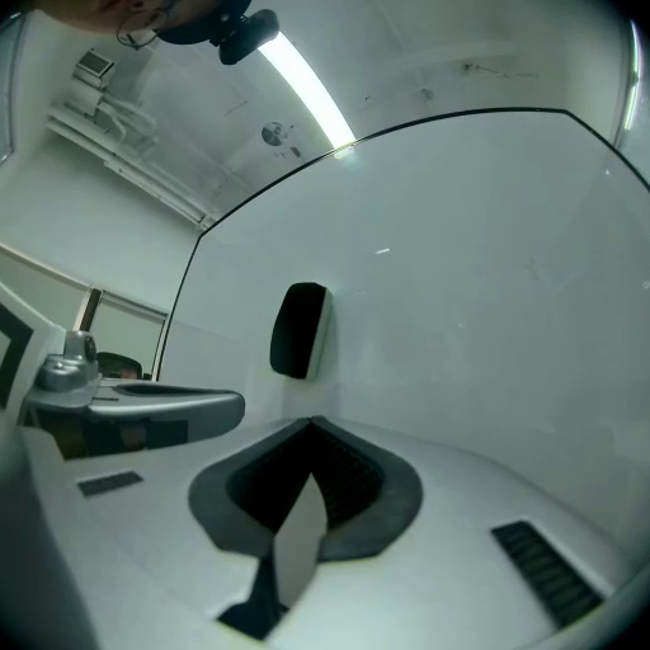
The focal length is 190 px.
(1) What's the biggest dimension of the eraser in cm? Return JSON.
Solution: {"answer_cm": 11.1}
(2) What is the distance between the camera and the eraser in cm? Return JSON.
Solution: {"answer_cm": 21.5}
